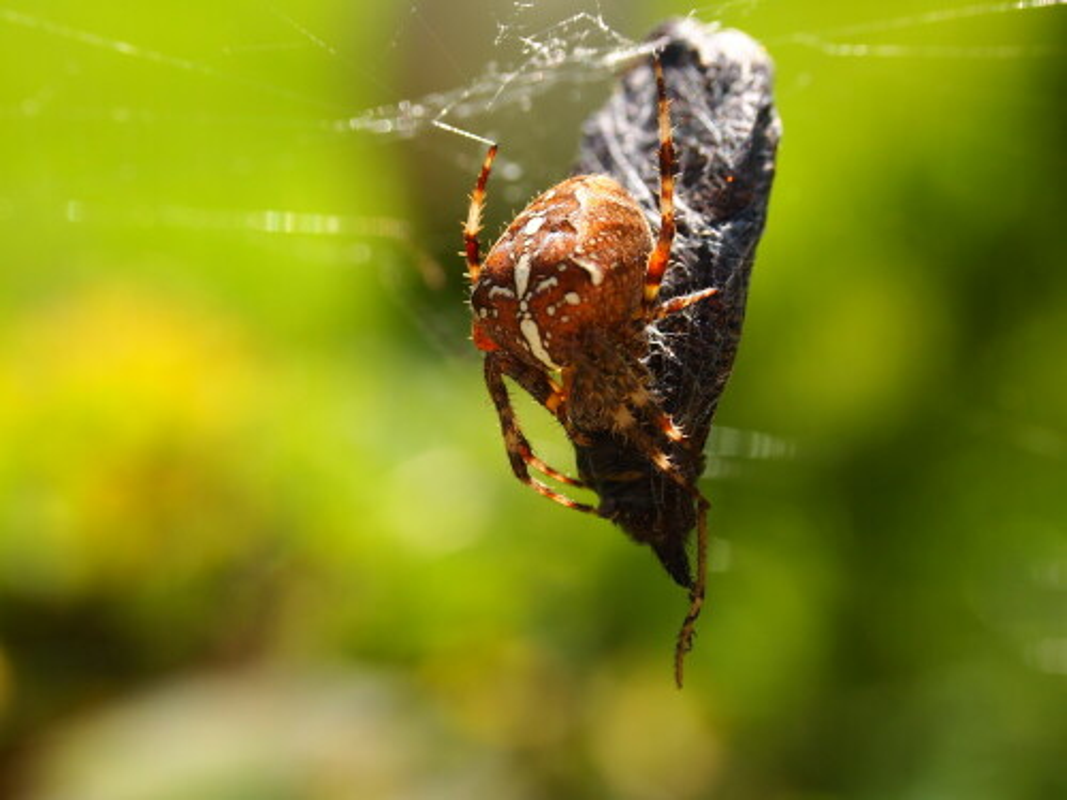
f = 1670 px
how long is the thing, the spider at x=587, y=331
Reply in plain English.
=> The span of the spider at x=587, y=331 along its longest direction is 2.9 cm.
Find the true width of the spider at x=587, y=331. Reply in plain English.
=> Width-wise, the spider at x=587, y=331 comes in at 1.4 cm.
How far does the camera sit from the spider at x=587, y=331? Reply in plain English.
=> The z-distance from the camera to the spider at x=587, y=331 is 9.6 cm.
